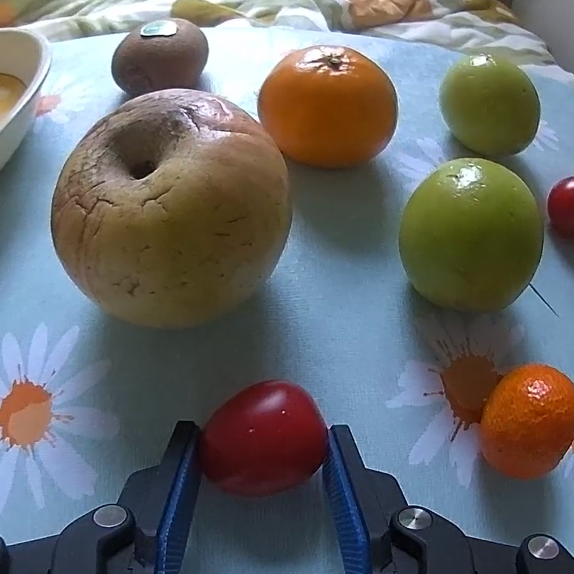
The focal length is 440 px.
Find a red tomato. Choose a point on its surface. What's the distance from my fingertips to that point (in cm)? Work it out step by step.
Where the fingertips would meet: pixel (263, 437), depth ≈ 13.1 cm
Red tomato: pixel (265, 442), depth ≈ 10.5 cm
Ahead = object depth - fingertip depth = 10.5 - 13.1 = -2.6 cm
Right of the fingertips ≈ 0.0 cm
Down from the fingertips ≈ -0.6 cm
Straight-line distance = √(ahead² + right² + down²) = √((-2.6)² + 0.0² + (-0.6)²) = 2.7 cm
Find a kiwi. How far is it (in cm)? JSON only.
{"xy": [158, 54], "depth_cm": 18.1}
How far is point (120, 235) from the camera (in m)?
0.10
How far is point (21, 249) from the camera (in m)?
0.16
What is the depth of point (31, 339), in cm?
14.1
